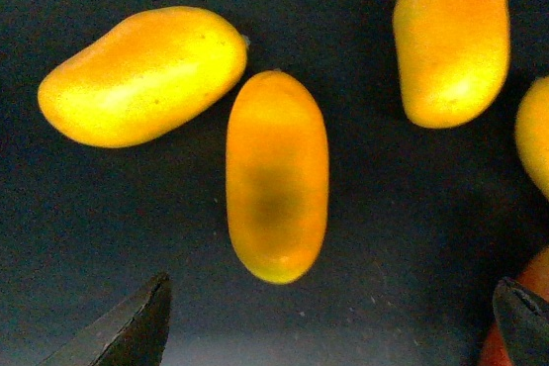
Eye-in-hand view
Check the distance from my fingertips to the mango at (168, 60). Tell me briefly.
The Euclidean distance from the gripper fingertips to the mango at (168, 60) is 0.159 meters.
